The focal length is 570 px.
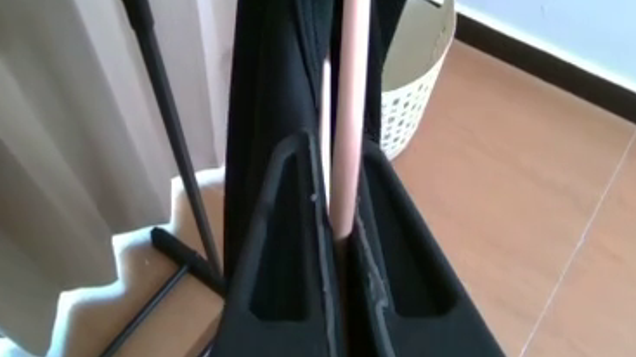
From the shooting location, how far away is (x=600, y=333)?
3.762 ft

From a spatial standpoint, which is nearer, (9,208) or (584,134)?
(9,208)

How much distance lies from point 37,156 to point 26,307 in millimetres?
329

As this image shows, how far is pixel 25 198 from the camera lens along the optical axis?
0.832 m

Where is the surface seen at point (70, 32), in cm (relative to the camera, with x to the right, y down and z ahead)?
(-33.1, -19.6, 73.0)

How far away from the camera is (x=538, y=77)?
1541 millimetres

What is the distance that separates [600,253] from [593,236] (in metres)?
0.043

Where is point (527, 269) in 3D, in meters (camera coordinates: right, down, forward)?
(0.447, 0.194, 1.225)

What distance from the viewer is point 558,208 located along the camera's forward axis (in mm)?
1311

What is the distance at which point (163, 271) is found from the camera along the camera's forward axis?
120.4 cm

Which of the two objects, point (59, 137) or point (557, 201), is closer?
point (59, 137)

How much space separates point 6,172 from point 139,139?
0.269 meters

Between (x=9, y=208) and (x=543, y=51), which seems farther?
(x=543, y=51)

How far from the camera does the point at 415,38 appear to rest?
52.99 inches

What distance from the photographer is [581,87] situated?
1485 millimetres

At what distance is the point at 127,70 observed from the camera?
88.4 cm

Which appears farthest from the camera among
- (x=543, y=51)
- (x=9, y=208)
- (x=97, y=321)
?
(x=543, y=51)

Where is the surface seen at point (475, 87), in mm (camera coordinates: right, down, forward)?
(419, -243, 1520)

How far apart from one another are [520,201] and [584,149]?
0.239m

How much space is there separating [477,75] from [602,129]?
0.337 meters

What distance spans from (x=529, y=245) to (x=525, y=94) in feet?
1.478

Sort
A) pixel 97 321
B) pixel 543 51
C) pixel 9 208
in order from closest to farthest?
pixel 9 208, pixel 97 321, pixel 543 51

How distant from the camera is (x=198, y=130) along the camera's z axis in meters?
1.182
